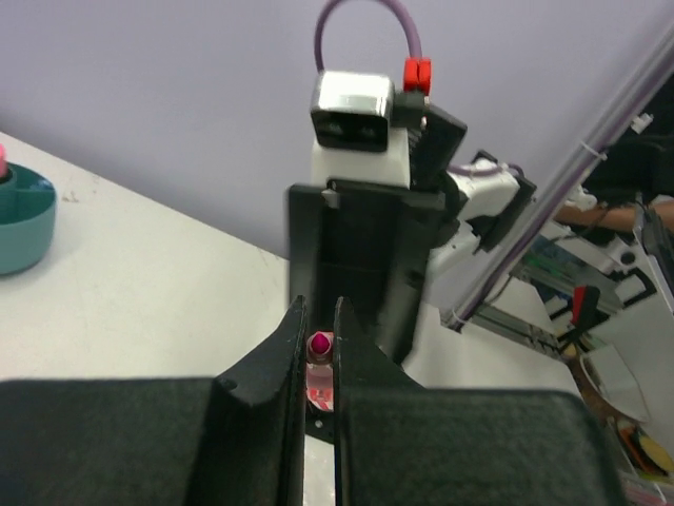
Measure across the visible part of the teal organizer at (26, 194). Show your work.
Physical span ≈ 13.4 cm
Edges: (28, 169), (28, 268)
Apparent span = 268 - 169 = 99 px
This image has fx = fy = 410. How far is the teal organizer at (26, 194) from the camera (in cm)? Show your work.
Depth = focal length × physical span / apparent span = 410 × 13.4 / 99 = 55.5 cm
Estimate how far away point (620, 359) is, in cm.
232.7
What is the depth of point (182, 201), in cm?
81.8
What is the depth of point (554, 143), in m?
0.675
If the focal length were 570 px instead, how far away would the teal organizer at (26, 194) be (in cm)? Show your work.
Depth = focal length × physical span / apparent span = 570 × 13.4 / 99 = 77.2 cm
